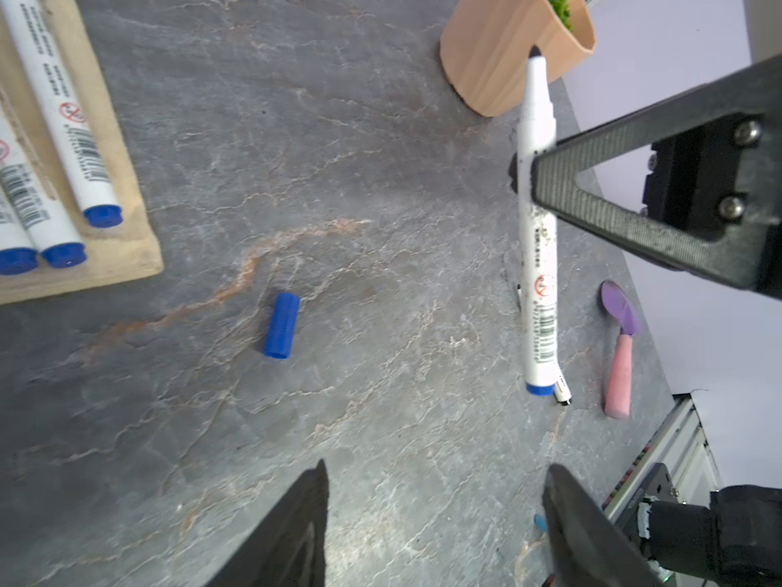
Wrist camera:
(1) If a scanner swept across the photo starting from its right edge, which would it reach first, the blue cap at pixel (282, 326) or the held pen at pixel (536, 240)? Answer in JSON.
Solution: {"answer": "the held pen"}
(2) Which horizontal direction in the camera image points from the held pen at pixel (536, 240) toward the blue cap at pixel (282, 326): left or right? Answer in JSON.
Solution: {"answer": "left"}
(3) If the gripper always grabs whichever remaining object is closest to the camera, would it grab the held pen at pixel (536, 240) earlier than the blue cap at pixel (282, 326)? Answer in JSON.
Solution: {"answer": "yes"}
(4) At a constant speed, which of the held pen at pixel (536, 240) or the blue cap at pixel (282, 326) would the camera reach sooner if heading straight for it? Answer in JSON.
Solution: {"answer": "the held pen"}
